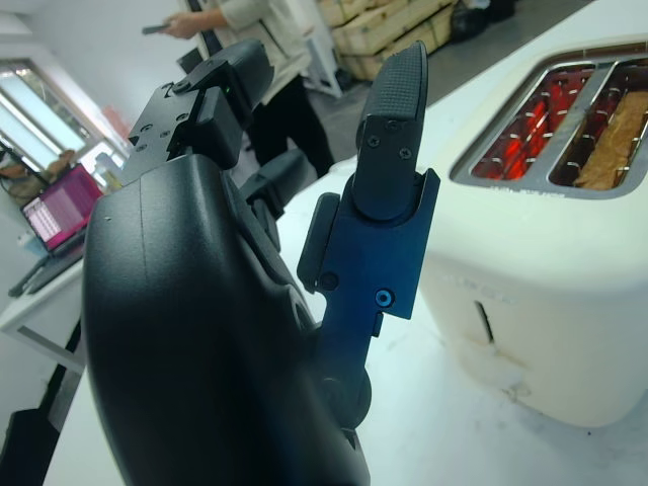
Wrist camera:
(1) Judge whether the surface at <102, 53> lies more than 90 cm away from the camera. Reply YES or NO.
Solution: YES
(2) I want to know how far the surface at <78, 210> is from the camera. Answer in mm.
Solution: 868
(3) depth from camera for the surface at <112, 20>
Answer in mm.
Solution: 2092
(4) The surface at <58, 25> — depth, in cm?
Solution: 208.3
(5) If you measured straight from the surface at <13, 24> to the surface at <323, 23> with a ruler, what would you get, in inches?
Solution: 86.5
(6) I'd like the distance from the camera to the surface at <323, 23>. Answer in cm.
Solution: 208.6
